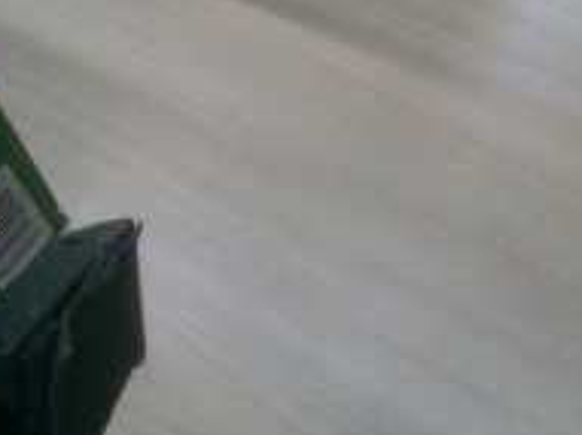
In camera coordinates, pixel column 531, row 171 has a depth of 18cm.
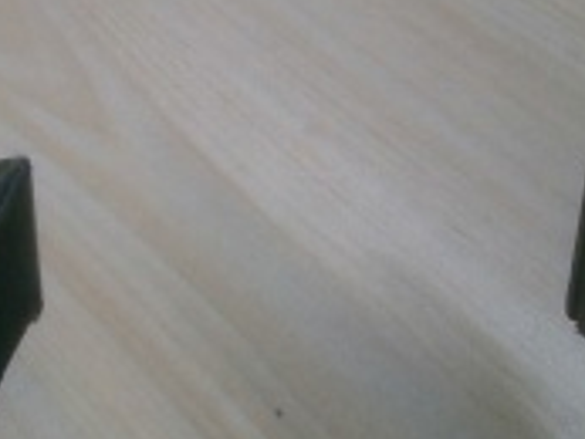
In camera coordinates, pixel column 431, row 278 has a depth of 14cm.
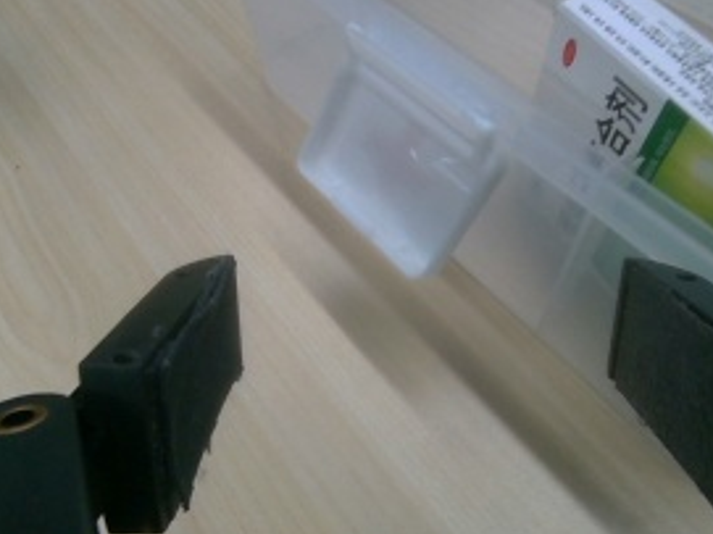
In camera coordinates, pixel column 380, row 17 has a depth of 18cm.
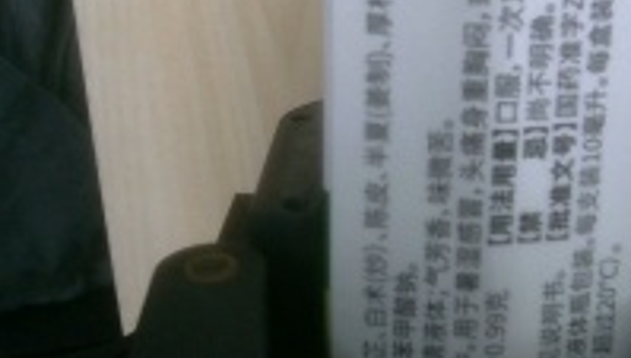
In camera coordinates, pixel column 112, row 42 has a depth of 21cm.
